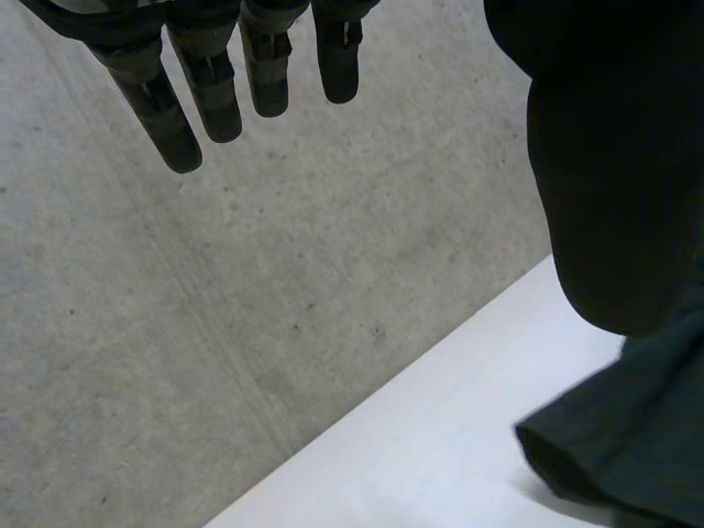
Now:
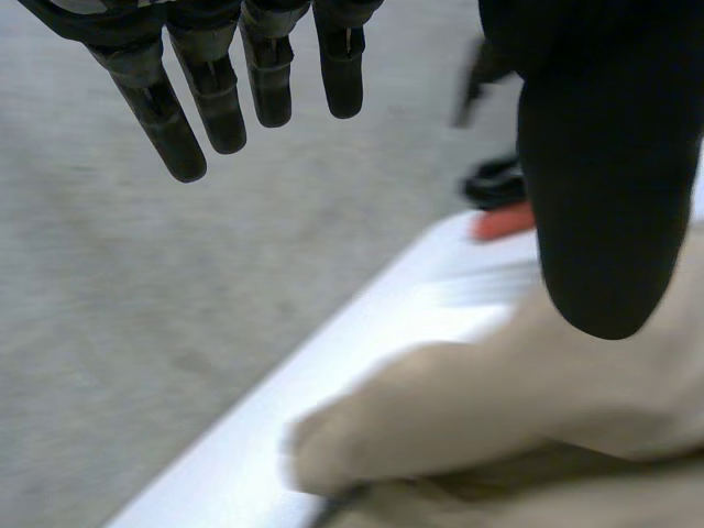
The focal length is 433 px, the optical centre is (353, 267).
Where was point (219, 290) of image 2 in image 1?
[309, 307]
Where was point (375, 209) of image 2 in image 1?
[482, 232]
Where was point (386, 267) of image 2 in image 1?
[492, 297]
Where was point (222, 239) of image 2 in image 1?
[316, 252]
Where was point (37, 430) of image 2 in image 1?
[116, 435]
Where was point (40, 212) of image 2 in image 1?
[143, 212]
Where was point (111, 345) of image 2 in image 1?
[195, 354]
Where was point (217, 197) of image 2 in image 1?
[314, 208]
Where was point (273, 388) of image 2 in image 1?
[359, 421]
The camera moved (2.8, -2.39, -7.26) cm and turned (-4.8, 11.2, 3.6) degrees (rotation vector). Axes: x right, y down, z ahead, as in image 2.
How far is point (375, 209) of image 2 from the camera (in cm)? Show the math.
Same point in image 1: (482, 232)
Lens distortion: small
Without the rotation = (482, 232) rotated by (4.8, -11.2, -3.6) degrees = (391, 192)
Parallax in y = 192 - 209 = -17 px
Pixels from centre = 192 - 267 = -75 px
Depth = (focal length * move down - pixels from centre * move ahead) / parallax = (433 * (-2.39) - (-75) * (-7.26)) / (-17) = (-1034.87 - 544.5) / (-17) = -1579.37 / (-17) = 92.9 cm
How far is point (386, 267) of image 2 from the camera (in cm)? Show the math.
Same point in image 1: (492, 297)
Lens distortion: small
Without the rotation = (492, 297) rotated by (4.8, -11.2, -3.6) degrees = (403, 254)
Parallax in x = 403 - 386 = 17 px
Pixels from centre = 403 - 353 = 50 px
Depth = (focal length * move right - pixels from centre * move ahead) / parallax = (433 * 2.8 - 50 * (-7.26)) / 17 = (1212.4 - (-363)) / 17 = 1575.4 / 17 = 92.7 cm
